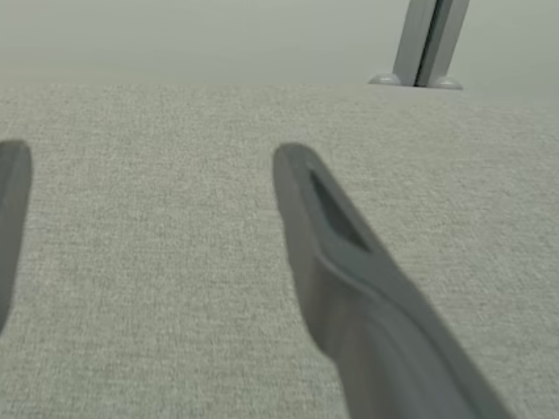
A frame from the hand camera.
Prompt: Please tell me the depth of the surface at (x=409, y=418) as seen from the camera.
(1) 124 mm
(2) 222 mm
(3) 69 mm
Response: (3) 69 mm

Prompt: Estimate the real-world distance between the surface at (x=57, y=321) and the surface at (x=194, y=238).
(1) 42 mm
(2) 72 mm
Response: (2) 72 mm

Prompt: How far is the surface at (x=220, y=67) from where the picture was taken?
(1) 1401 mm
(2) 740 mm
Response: (2) 740 mm

